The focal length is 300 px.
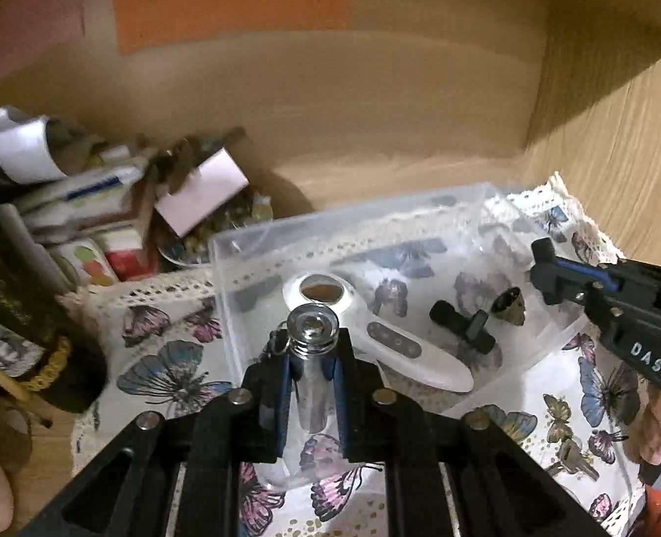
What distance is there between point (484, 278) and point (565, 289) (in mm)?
139

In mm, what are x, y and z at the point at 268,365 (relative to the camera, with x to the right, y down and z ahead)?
(-20, 32, 95)

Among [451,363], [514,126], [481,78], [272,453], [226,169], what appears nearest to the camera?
[272,453]

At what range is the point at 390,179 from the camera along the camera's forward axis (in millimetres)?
358

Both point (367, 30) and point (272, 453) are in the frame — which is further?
point (367, 30)

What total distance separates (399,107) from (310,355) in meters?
0.292

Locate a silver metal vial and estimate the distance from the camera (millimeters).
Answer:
(311, 363), 104 millimeters

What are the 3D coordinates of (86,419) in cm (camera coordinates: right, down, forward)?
(-17.9, 11.4, 14.9)

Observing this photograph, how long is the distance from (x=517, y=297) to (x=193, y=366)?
265 millimetres

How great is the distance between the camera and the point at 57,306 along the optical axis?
147 mm

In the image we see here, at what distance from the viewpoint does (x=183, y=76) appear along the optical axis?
19.8 centimetres

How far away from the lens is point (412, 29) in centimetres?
22.9

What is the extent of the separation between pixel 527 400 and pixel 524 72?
40.8 centimetres

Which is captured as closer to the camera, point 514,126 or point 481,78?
point 481,78

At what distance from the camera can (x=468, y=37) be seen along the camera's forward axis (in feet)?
0.803

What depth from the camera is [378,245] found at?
295 mm

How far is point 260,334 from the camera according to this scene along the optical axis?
222 mm

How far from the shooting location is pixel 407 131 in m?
0.317

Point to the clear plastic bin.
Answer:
[264, 244]
